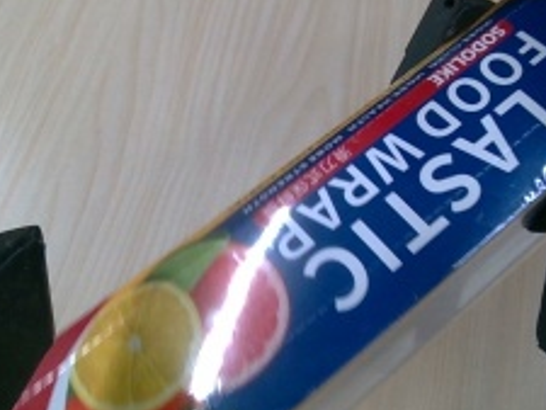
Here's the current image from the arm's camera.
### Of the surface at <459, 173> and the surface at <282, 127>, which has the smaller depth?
surface at <459, 173>

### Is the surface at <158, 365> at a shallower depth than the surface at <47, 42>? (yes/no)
Yes

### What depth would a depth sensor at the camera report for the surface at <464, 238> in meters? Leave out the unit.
0.121

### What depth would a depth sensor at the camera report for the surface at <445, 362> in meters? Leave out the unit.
0.233

